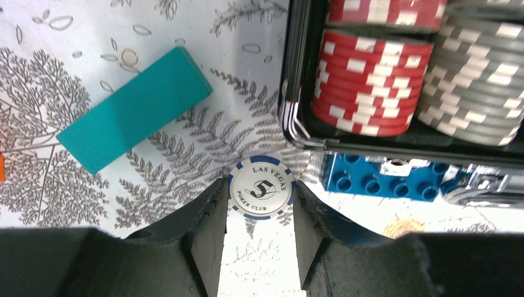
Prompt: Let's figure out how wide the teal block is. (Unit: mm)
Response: 24 mm or so.

